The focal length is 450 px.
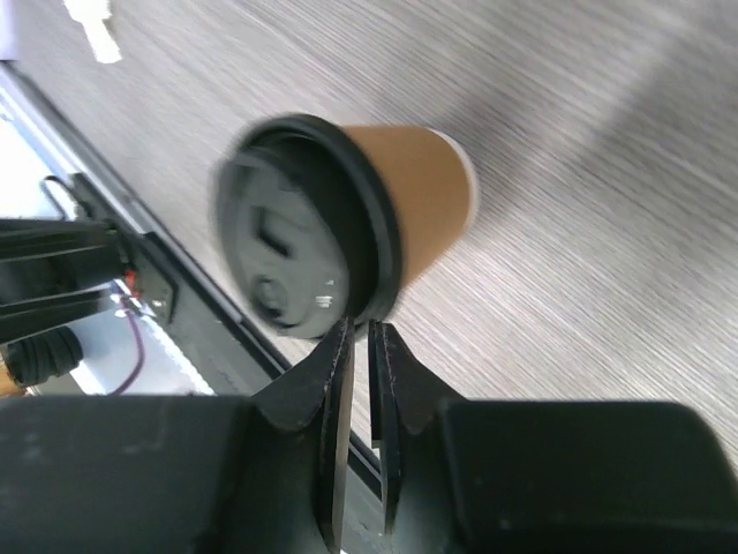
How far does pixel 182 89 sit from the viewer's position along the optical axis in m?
0.336

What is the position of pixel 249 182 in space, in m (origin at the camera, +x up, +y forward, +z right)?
(0.032, 0.152, -0.041)

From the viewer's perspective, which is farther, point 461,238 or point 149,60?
point 149,60

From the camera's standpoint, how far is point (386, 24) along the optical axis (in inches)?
8.50

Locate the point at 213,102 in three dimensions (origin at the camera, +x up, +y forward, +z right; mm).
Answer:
(124, 319, -111)

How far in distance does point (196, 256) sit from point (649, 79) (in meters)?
0.370

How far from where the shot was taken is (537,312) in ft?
0.725

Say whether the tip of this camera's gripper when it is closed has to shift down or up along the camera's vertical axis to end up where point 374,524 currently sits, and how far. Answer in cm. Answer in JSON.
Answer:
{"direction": "down", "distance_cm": 19.7}

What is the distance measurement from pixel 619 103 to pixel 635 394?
128 mm

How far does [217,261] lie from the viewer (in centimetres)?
39.4

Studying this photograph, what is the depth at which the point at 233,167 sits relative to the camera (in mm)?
155

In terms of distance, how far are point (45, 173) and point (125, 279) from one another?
8.70 inches

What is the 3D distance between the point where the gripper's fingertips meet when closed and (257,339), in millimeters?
298

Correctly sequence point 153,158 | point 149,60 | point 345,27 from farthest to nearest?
point 153,158 → point 149,60 → point 345,27

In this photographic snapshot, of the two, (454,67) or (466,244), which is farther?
(466,244)

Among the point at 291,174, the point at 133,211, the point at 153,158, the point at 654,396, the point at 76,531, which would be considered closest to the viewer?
the point at 76,531

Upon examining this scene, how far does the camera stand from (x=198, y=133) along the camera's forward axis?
0.344 m

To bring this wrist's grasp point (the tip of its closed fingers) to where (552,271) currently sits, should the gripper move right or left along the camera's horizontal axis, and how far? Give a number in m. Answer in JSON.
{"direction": "right", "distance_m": 0.087}

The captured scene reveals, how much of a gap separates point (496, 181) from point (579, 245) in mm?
47

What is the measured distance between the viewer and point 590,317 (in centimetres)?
20.6

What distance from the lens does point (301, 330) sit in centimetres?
16.9

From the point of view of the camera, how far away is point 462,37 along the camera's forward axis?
196 millimetres

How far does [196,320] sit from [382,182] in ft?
1.218

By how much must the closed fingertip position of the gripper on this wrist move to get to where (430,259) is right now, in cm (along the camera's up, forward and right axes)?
(2.5, 3.4, 2.7)

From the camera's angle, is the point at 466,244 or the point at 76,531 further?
the point at 466,244

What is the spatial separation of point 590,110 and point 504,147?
3.8cm

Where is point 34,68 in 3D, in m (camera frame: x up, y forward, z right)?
(0.231, 0.497, -0.375)
